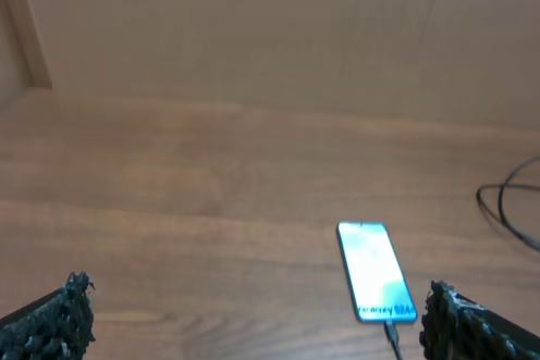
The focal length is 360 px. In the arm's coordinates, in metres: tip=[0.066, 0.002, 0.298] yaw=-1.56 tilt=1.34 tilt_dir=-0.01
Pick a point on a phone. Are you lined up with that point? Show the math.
Phone: at (381, 294)
Spot straight below the gripper: below the image
Offset right in the image ≈ 0.184 m
Offset up in the image ≈ 0.204 m
Image right, in the arm's axes = (cos(yaw), sin(yaw)) = (cos(-1.56), sin(-1.56)) = (0.011, -1.000)
Image up, in the arm's axes = (-sin(yaw), cos(yaw)) = (1.000, 0.011)
Move = offset right × image right + offset up × image up = 0.184 × (0.011, -1.000) + 0.204 × (1.000, 0.011) = (0.206, -0.182) m
Target = tip + move = (0.066, 0.002) + (0.206, -0.182) = (0.272, -0.180) m
Distance to move = √(0.206² + (-0.182)²) = 0.275 m
Lined up (within 0.02 m)? 0.275 ≥ 0.02, so no
